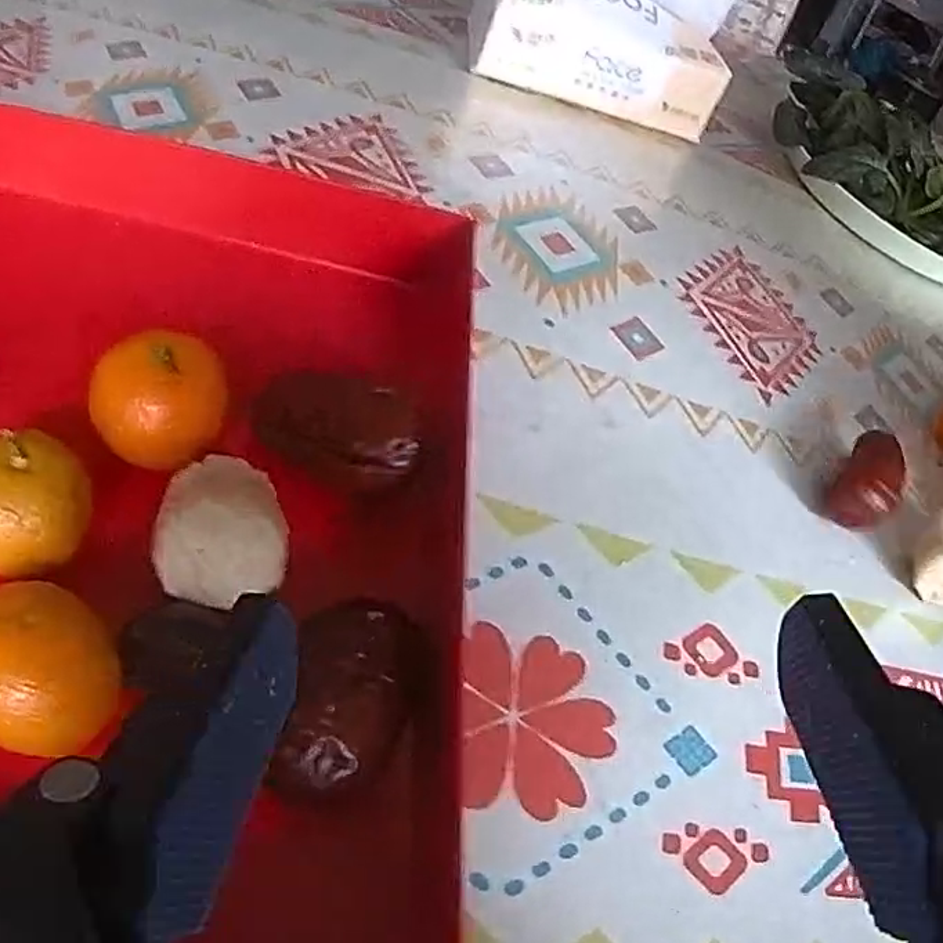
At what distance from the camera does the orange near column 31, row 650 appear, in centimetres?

13.0 cm

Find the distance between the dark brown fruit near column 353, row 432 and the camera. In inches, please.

8.0 in

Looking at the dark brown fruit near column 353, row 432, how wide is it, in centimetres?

2.7 cm

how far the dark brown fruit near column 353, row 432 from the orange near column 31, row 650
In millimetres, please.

95 mm

